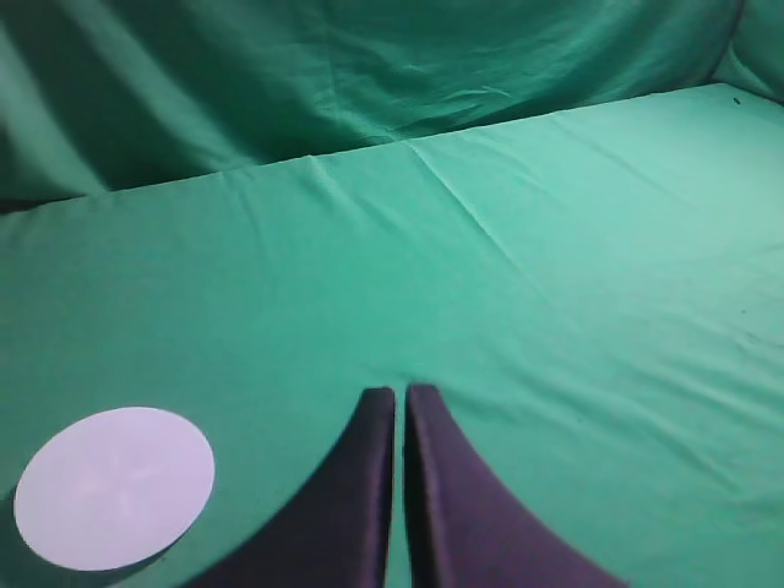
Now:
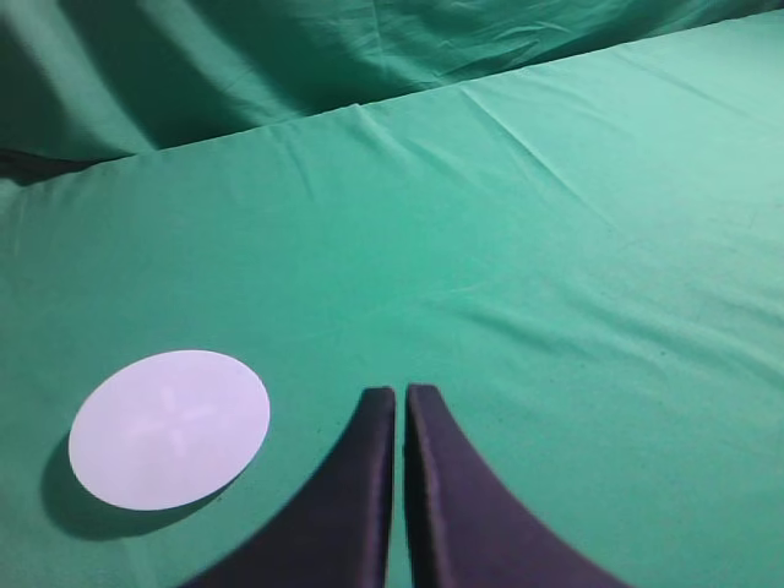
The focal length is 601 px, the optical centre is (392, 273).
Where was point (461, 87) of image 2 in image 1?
[410, 145]
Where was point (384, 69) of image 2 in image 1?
[338, 123]
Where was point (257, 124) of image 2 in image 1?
[212, 169]
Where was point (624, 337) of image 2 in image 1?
[547, 403]
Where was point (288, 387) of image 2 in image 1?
[233, 447]
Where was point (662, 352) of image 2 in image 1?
[579, 419]
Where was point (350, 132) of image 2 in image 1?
[303, 184]
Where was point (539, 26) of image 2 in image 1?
[484, 90]
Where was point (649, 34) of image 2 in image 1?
[583, 104]
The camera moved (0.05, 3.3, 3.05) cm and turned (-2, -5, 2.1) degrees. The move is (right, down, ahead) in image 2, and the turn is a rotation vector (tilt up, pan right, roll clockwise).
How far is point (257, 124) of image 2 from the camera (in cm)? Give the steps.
Same point in image 1: (212, 169)
Lens distortion: small
Corrected for the turn = (212, 169) rotated by (2, 5, -2.1) degrees = (263, 155)
Shift in y = 155 - 124 = 31 px
Pixels from centre = 155 - 273 = -118 px
Depth = (focal length * move down - pixels from centre * move ahead) / shift = (601 * 3.3 - (-118) * 3.05) / 31 = (1983.3 - (-359.9)) / 31 = 2343.2 / 31 = 75.6 cm
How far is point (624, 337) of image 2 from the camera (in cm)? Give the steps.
Same point in image 1: (547, 403)
Lens distortion: small
Corrected for the turn = (547, 403) rotated by (2, 5, -2.1) degrees = (608, 378)
Shift in y = 378 - 337 = 41 px
Pixels from centre = 378 - 273 = 105 px
Depth = (focal length * move down - pixels from centre * move ahead) / shift = (601 * 3.3 - 105 * 3.05) / 41 = (1983.3 - 320.25) / 41 = 1663.05 / 41 = 40.6 cm
